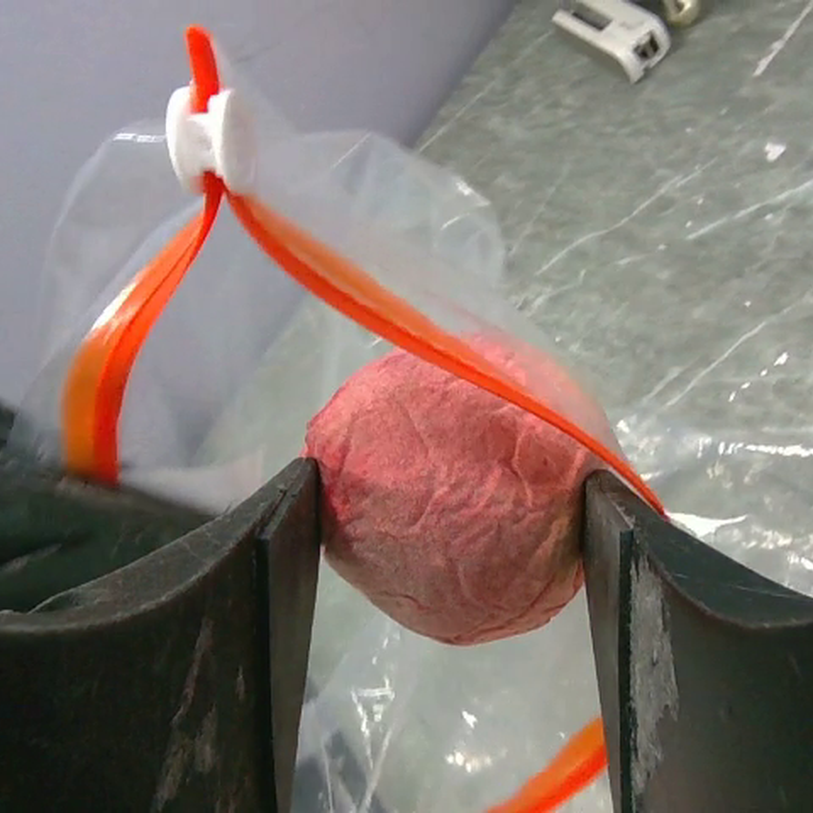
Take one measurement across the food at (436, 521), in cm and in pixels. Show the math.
Actual size ≈ 5.0 cm
Endpoints: (389, 616), (498, 399)
Size in the image = sqrt((498 - 389)^2 + (616 - 399)^2) = 243 px
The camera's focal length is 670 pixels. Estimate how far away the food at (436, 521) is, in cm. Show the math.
Distance from the camera = focal length * actual size / size in the image = 670 * 5.0 / 243 = 13.8 cm
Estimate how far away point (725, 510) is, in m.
0.323
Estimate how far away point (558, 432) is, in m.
0.139
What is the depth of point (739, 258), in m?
0.372
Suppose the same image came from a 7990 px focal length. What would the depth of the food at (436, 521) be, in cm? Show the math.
Distance from the camera = focal length * actual size / size in the image = 7990 * 5.0 / 243 = 164.4 cm
